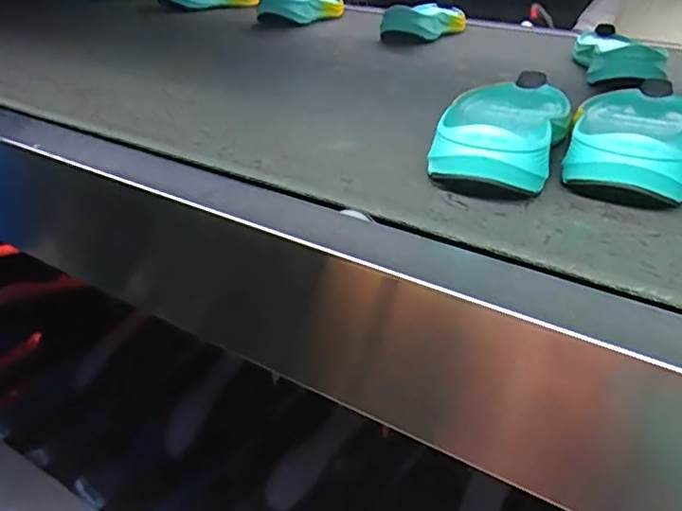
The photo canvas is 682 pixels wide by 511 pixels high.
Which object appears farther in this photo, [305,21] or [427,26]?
[305,21]

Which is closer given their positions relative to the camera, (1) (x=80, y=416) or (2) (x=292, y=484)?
(2) (x=292, y=484)

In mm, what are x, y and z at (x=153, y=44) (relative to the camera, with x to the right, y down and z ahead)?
(-323, -365, 1044)

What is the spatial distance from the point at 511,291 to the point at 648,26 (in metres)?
1.187

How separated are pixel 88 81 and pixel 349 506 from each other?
3.191ft

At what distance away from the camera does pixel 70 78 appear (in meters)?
1.177

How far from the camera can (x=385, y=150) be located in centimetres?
44.2

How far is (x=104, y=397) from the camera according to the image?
35.36 inches

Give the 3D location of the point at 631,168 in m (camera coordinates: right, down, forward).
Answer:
(0.172, -0.051, 0.359)

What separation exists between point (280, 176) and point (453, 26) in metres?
0.620

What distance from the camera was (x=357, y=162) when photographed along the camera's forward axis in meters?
0.418

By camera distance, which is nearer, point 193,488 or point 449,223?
point 449,223

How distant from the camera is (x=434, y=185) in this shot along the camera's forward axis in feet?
1.265

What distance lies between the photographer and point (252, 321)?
30.66 inches

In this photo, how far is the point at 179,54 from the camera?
3.507ft

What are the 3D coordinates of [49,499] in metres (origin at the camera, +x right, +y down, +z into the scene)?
(-0.324, 0.271, 0.673)

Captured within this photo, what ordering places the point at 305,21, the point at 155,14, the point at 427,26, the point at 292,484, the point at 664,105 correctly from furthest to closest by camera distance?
the point at 155,14, the point at 305,21, the point at 427,26, the point at 292,484, the point at 664,105

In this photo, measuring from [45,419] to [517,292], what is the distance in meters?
0.802

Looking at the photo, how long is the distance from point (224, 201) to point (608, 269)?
20.5 cm

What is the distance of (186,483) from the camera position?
75.5 cm

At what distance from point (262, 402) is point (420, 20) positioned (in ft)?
1.823

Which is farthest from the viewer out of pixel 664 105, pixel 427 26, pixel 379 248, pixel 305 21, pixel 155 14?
pixel 155 14

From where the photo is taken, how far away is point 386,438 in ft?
2.425
